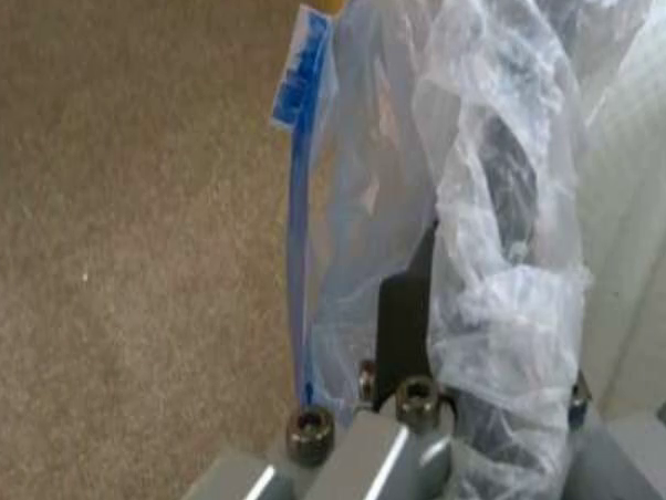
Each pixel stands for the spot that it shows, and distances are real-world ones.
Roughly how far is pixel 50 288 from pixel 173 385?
5.39 inches

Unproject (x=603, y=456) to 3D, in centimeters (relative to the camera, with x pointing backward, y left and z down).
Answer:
(-8.4, -4.5, 2.6)

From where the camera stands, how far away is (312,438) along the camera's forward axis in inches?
3.78

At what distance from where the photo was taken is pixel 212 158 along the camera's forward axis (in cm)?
59.7

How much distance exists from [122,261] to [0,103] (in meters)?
0.218

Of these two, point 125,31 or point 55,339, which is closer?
point 55,339

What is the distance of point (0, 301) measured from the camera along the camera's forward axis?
50.5cm

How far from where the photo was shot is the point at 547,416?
0.299 feet

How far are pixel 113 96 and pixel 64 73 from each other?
63 mm

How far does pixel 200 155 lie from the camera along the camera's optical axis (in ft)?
1.962

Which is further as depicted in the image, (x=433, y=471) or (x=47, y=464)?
(x=47, y=464)

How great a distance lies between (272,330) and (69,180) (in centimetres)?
24.3

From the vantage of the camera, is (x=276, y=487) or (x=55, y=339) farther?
(x=55, y=339)

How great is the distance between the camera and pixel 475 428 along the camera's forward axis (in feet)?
0.311

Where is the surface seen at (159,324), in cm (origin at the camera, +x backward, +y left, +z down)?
(-50.0, 15.1, 5.0)

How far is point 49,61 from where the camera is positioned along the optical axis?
0.658 metres

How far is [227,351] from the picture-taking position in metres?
0.490
